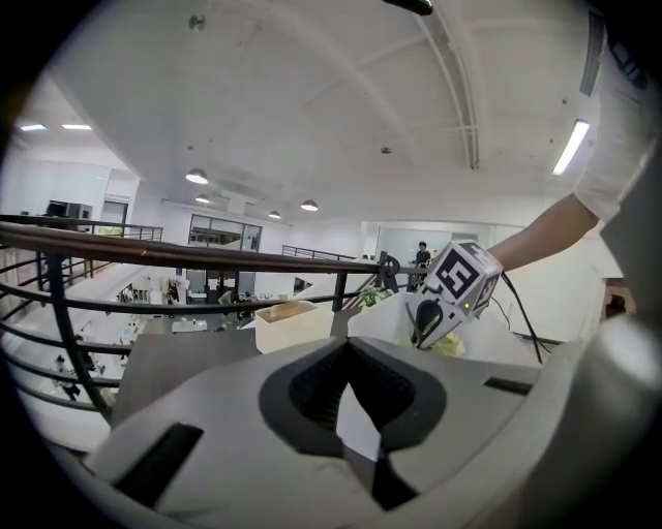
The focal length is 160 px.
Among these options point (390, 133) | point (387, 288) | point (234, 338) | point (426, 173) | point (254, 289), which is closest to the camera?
point (234, 338)

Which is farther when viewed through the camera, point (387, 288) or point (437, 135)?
point (437, 135)

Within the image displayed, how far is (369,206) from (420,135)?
221.5cm

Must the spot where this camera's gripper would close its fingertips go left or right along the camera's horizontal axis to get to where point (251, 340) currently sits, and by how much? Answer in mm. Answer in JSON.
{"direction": "left", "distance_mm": 292}

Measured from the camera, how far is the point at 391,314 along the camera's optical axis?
39.1 centimetres

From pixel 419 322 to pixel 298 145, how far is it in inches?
167.54

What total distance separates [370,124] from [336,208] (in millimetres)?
2819

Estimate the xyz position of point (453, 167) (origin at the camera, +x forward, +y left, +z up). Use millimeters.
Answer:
(2853, -2525, 2082)

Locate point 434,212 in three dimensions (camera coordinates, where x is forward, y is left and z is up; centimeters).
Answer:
(322.1, -209.5, 105.5)

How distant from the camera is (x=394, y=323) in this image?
16.10 inches

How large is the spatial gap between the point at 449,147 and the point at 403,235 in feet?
10.232

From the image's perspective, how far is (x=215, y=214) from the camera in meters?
5.246

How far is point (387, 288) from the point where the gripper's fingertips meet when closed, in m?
0.953

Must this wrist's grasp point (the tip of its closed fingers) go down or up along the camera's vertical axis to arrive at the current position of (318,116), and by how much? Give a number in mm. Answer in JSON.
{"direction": "up", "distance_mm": 2782}

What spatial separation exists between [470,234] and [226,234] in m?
8.771

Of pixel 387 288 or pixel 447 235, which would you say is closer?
pixel 387 288

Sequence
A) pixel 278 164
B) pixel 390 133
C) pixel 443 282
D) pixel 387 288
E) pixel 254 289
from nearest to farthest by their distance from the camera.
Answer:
1. pixel 443 282
2. pixel 387 288
3. pixel 390 133
4. pixel 278 164
5. pixel 254 289

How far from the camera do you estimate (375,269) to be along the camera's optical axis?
121.6 cm

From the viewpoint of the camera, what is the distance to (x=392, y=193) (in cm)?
383.2

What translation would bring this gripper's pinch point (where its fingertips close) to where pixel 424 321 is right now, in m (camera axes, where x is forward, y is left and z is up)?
(0.149, -0.142, -0.065)

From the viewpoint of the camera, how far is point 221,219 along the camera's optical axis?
5.418m

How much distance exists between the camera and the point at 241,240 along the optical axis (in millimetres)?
5942

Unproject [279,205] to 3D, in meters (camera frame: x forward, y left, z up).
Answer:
(6.233, 2.734, 2.286)

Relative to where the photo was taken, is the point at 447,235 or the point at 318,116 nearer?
the point at 318,116

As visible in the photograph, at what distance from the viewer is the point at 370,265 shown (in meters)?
1.182

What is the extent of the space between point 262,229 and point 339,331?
6650mm

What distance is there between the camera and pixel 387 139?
274.2cm
